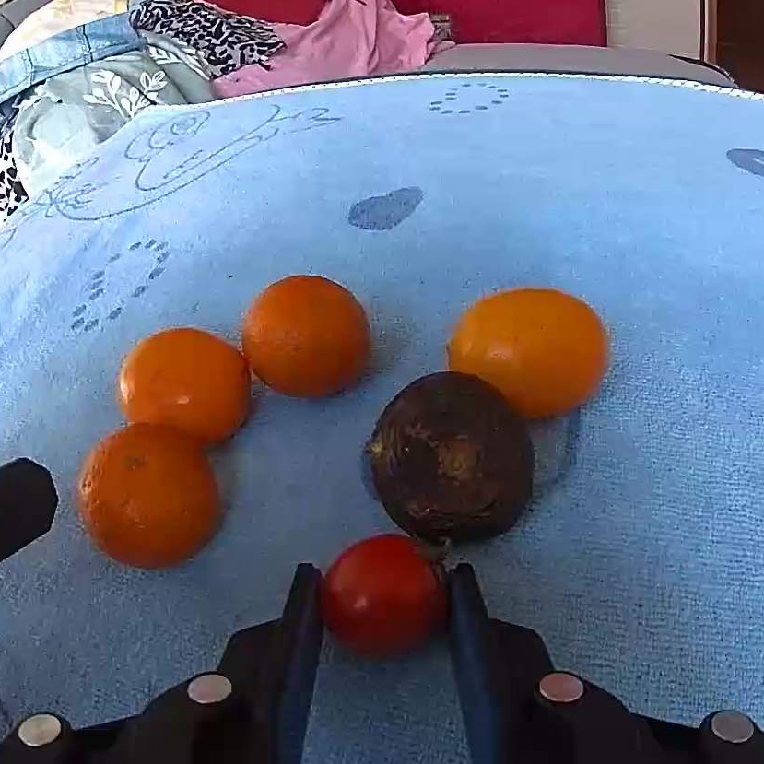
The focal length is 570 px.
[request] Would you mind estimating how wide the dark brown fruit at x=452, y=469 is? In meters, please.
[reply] 0.039 m
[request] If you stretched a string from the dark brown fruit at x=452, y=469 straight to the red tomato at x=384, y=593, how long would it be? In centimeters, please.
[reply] 3.4 cm
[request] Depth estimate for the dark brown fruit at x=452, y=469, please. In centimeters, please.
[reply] 12.7 cm
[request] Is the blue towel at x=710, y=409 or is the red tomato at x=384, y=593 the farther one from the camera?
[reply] the blue towel
